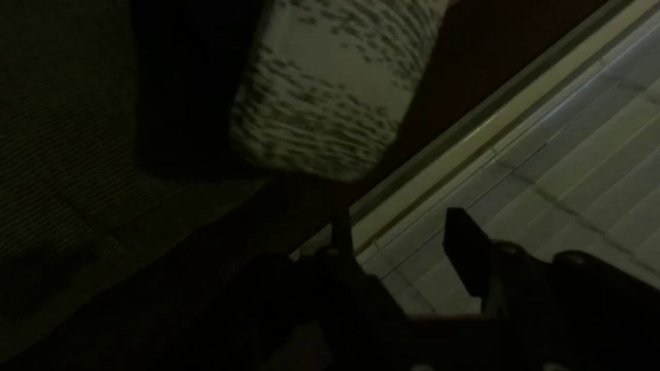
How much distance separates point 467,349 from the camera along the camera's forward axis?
0.09 metres

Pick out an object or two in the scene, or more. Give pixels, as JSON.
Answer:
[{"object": "pillow", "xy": [334, 93]}]

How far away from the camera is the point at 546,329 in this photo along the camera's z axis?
0.08 m

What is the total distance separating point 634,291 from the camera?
10.4cm

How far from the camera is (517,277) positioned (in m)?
0.11

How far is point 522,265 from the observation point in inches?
4.59

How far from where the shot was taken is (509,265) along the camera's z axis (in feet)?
0.38

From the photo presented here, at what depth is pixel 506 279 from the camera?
0.10m
